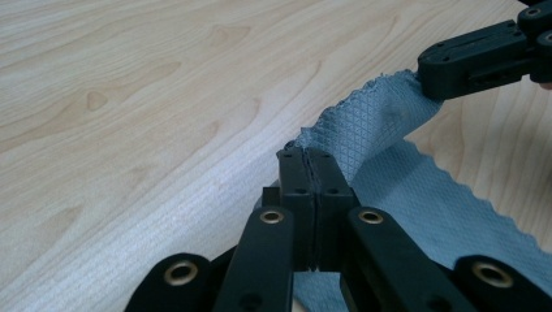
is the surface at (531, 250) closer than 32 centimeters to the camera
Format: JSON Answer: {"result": true}
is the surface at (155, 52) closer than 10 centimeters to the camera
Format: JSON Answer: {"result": false}
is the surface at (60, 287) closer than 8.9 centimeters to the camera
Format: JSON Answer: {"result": false}
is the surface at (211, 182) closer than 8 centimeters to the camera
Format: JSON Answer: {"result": false}
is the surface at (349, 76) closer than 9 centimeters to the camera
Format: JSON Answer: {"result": false}
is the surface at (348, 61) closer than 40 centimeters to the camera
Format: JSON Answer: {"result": true}
